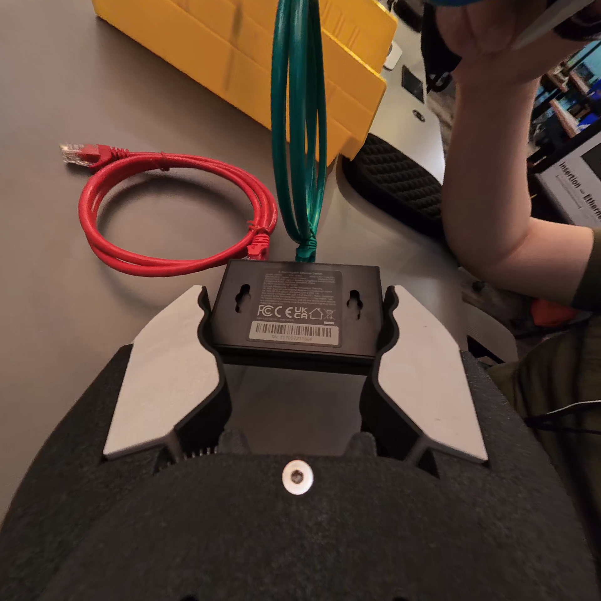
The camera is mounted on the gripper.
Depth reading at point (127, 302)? 16.0cm, roughly.
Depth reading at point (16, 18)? 20.3cm, roughly.
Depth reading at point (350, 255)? 26.9cm, roughly.
